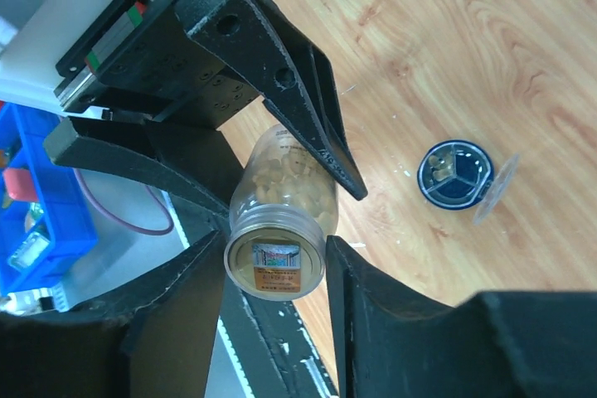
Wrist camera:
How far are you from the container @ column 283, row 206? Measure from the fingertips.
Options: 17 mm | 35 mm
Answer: 17 mm
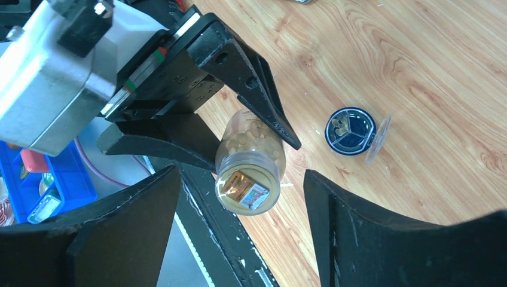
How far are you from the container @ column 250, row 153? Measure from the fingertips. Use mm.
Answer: 17 mm
